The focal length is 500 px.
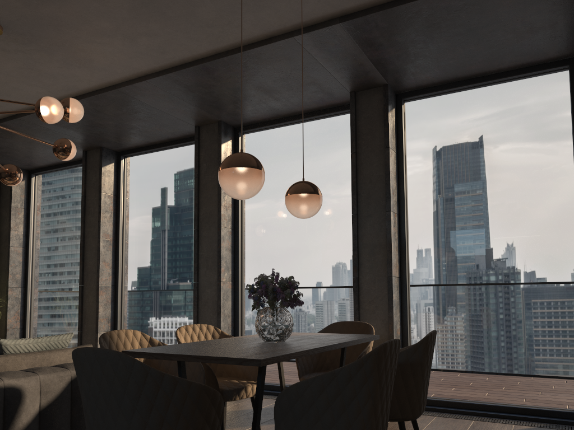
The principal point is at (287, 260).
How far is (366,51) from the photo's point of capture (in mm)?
4020

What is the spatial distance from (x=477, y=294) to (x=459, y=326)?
330mm

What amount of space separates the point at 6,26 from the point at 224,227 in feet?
8.78

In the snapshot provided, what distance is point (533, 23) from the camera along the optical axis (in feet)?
11.9

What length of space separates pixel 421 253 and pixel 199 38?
2691 millimetres

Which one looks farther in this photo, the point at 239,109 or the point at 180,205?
the point at 180,205

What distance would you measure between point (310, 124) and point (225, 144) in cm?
99

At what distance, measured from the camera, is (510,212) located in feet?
14.1

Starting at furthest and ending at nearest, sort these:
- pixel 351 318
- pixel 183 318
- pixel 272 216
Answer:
pixel 183 318 → pixel 272 216 → pixel 351 318

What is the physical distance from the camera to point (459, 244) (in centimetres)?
450

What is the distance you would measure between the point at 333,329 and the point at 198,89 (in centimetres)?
263

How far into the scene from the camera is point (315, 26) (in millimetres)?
3695

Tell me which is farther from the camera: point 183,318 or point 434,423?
point 183,318

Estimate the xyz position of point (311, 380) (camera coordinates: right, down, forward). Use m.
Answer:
(0.09, 0.47, 1.92)

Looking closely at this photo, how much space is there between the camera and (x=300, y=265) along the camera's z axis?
5.27 metres

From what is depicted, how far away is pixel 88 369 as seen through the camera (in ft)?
5.93

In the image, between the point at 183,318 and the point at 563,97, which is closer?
the point at 563,97

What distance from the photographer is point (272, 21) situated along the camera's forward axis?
12.0 ft

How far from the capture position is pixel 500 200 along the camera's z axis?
172 inches

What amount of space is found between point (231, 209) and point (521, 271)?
3.06 meters

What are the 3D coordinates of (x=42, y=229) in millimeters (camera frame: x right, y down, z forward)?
(-3664, -457, 7412)

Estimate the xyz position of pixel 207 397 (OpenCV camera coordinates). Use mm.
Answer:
(-301, 519, 1866)

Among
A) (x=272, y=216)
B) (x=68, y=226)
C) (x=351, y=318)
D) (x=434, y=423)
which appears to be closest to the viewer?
(x=434, y=423)
